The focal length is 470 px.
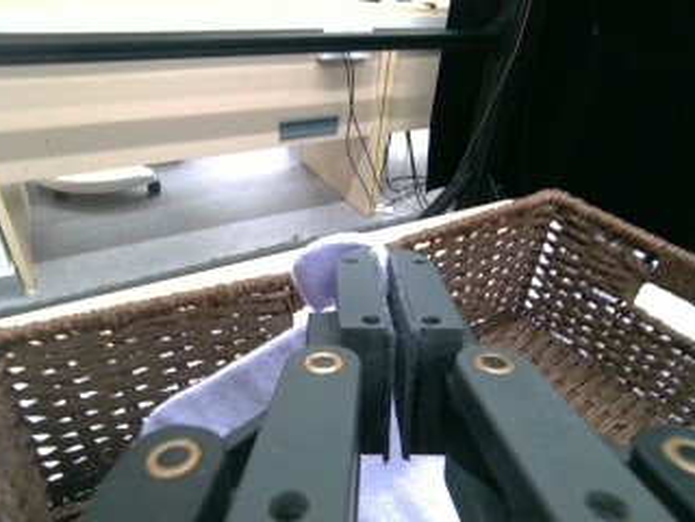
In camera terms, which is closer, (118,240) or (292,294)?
(292,294)

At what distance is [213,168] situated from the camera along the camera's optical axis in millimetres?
2094

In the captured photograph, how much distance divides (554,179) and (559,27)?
17.09 inches

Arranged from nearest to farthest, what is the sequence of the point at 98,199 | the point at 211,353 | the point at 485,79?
the point at 211,353, the point at 485,79, the point at 98,199

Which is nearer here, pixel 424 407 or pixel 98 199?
pixel 424 407

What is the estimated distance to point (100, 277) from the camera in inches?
55.41

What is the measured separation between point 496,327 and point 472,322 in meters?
0.029

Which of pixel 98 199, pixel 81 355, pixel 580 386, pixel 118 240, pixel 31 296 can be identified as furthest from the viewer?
pixel 98 199

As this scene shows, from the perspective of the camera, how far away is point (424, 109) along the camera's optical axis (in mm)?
1749

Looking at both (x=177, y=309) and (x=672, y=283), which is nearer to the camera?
(x=177, y=309)

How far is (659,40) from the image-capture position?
116.6cm

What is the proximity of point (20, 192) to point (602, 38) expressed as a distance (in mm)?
1854

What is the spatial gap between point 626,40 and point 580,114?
8.26 inches

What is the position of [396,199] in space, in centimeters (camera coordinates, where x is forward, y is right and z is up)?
(191.3, 19.5, 25.0)

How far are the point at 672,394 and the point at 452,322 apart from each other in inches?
12.89

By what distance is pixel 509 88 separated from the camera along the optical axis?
55.04 inches

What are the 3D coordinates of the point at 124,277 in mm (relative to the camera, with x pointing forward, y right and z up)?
(1417, -681, -50)

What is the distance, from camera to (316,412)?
61 mm

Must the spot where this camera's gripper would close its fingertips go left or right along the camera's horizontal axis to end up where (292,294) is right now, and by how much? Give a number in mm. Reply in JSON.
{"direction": "left", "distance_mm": 38}

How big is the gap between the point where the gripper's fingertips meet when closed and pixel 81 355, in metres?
0.172

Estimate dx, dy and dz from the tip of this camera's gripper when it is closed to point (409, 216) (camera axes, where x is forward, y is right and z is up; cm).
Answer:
(172.8, 23.3, 18.0)

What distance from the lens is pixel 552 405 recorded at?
6.3cm

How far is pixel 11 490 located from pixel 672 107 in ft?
4.730

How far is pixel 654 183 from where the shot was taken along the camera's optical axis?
1.251 metres

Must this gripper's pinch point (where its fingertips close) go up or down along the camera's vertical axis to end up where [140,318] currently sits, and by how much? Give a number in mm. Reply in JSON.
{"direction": "down", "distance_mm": 21}

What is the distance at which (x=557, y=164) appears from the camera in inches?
57.70

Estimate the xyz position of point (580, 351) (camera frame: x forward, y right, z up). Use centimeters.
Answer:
(37.9, 18.5, -7.2)
